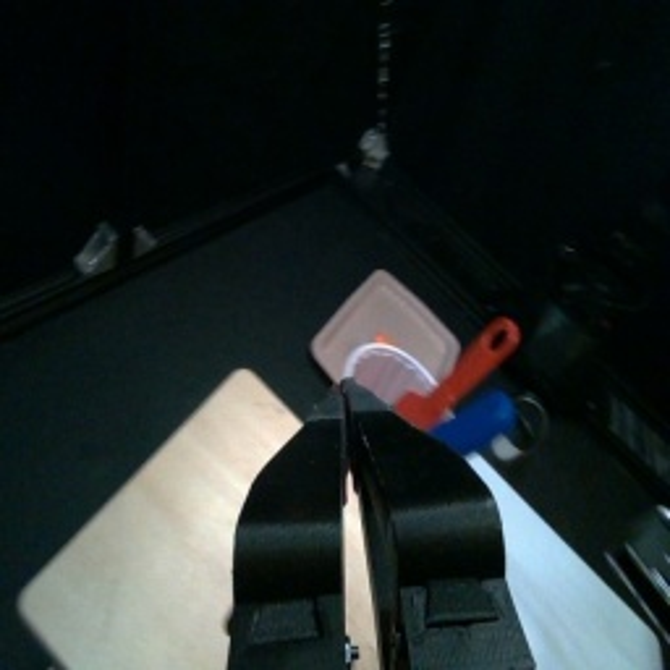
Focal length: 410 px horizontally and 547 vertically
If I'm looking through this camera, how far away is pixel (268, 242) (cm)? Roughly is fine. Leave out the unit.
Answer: 51
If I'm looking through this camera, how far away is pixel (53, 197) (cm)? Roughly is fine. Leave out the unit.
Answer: 31
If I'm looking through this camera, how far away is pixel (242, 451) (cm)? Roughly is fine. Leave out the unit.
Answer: 23
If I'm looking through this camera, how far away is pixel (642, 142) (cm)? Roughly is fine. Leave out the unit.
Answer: 55
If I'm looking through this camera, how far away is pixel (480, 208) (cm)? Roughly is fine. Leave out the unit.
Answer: 70
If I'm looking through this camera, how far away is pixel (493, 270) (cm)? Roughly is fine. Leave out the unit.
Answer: 72
